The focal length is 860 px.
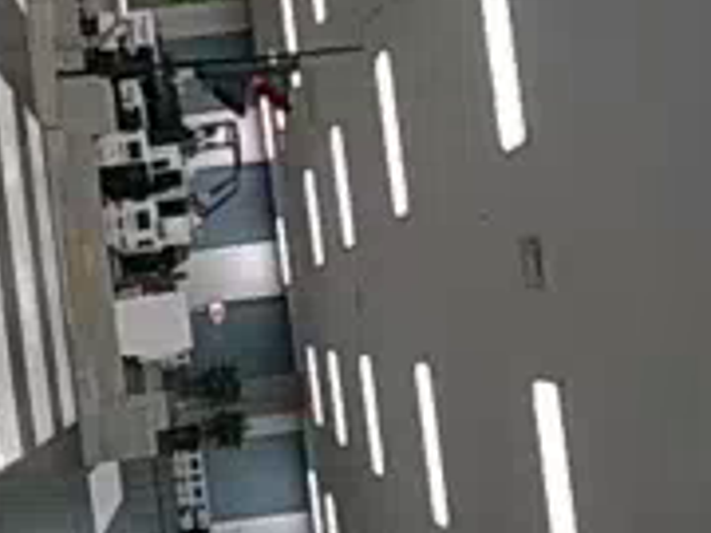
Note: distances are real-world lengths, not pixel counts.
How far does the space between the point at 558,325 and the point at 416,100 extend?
253.9 centimetres

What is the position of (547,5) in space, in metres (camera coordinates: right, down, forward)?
(0.805, -1.126, 3.967)

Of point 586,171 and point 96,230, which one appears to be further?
point 96,230

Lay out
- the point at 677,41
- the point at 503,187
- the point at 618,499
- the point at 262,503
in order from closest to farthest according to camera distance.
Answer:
the point at 677,41 → the point at 618,499 → the point at 503,187 → the point at 262,503

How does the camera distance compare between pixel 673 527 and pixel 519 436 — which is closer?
pixel 673 527

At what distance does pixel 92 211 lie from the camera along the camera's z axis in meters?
7.562

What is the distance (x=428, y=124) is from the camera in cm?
598.5

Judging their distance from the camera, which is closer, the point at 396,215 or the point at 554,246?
the point at 554,246

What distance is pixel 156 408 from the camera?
8171 mm

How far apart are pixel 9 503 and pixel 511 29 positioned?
3.360 meters

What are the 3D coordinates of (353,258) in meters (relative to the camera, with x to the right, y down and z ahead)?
(-0.055, -0.075, 9.004)

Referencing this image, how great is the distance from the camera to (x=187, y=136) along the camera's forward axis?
10.778m

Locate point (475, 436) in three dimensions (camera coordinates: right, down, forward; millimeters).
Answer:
(746, 1091, 5614)

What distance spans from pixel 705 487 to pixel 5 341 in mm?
3276

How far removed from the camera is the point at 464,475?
5.965 meters

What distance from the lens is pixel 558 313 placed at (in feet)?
13.724

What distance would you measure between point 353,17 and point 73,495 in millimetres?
4691

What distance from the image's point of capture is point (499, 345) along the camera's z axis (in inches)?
196.74

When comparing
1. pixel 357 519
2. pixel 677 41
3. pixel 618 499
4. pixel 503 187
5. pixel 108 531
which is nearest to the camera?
pixel 677 41

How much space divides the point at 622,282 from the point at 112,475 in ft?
18.645

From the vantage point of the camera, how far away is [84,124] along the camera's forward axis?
260.50 inches

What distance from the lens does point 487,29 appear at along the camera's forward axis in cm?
460.8

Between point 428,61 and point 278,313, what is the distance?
9.943 metres
